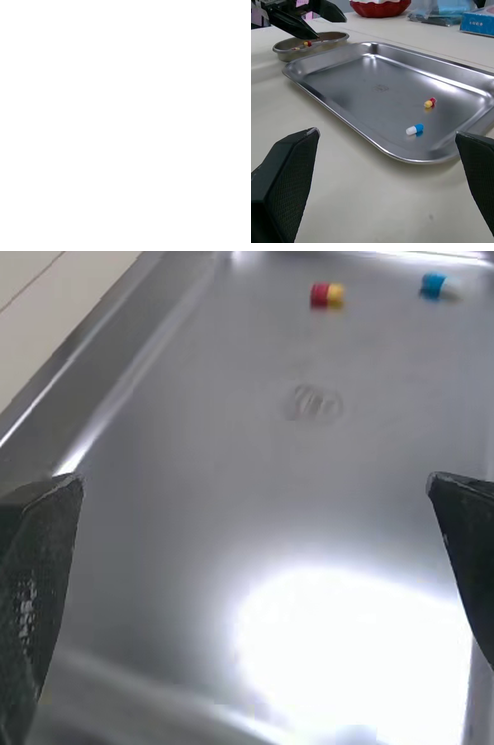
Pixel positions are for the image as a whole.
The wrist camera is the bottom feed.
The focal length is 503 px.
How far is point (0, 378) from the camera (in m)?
0.254
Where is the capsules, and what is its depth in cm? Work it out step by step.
Pixel: (327, 296)
Edges: (311, 296), (343, 296)
Apparent size = 343 − 311 = 32 px
Actual size ≈ 1.7 cm
Distance = focal length × actual size ÷ apparent size = 503 × 1.7 ÷ 32 = 26.7 cm
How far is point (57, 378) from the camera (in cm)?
22.0
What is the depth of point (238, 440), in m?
0.213
